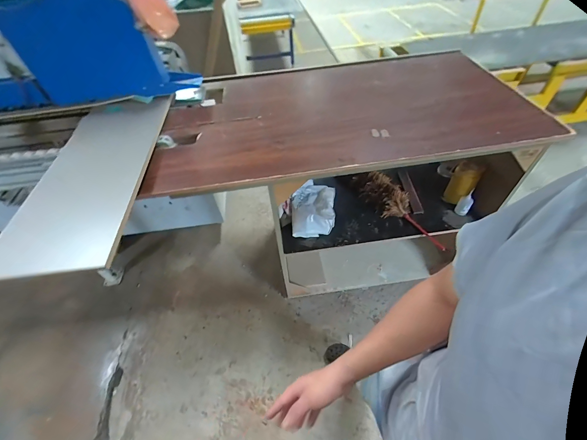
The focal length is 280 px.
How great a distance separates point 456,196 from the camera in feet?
4.042

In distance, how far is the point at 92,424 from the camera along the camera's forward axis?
1.188m

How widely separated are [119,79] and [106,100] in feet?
0.354

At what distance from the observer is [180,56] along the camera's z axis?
1653mm

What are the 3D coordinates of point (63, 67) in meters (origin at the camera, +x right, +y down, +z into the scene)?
(-0.873, -0.577, 1.039)

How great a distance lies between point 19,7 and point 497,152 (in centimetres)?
159.6

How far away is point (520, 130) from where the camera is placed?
0.858 meters

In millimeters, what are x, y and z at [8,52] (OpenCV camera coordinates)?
(-966, -567, 928)

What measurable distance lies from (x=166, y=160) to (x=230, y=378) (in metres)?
0.996

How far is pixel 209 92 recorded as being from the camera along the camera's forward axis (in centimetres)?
121.1

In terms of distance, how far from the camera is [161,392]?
1227 mm

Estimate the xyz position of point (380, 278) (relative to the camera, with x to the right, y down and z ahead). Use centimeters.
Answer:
(48.1, 32.4, 153.8)

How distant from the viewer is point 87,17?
3.021 ft

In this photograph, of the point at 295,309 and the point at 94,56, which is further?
the point at 295,309

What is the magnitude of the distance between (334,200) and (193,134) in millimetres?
654

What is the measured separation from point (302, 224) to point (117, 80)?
0.940 m

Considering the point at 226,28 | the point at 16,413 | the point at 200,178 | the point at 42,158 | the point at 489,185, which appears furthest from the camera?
the point at 226,28

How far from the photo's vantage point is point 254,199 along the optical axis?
1.861m

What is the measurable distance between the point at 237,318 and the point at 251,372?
262 mm

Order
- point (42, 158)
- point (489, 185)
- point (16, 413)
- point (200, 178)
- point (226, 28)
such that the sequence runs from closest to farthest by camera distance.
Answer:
point (200, 178) → point (42, 158) → point (489, 185) → point (16, 413) → point (226, 28)

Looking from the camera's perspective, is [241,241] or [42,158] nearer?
[42,158]

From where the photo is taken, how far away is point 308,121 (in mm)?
993

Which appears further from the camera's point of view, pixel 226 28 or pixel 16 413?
pixel 226 28
